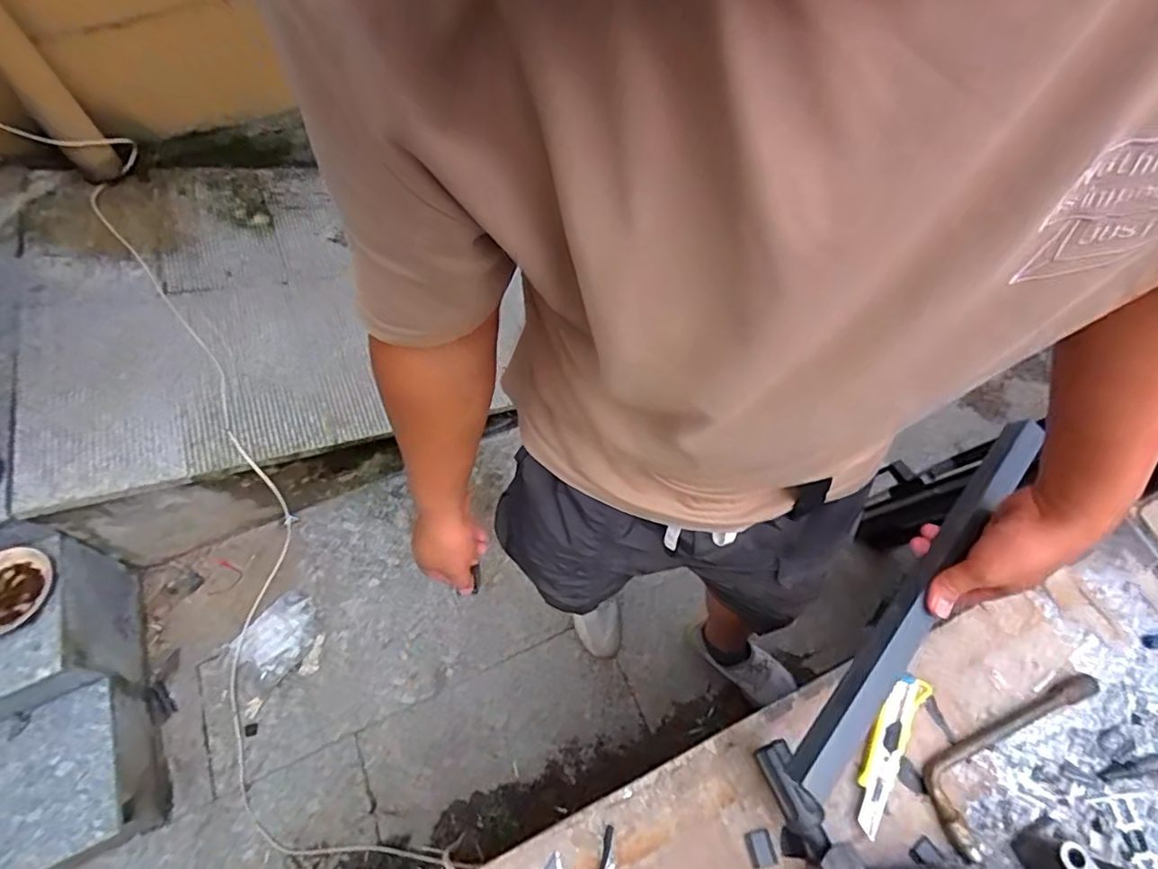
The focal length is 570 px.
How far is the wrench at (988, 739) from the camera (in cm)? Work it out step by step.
Edges: (1088, 674), (960, 856)
Physical size across the line of sight: about 24.8 cm
Apparent size = sqrt((1088 - 960)^2 + (856 - 674)^2) = 223 px
Depth = focal length * physical size / apparent size = 570 * 24.8 / 223 = 63.4 cm
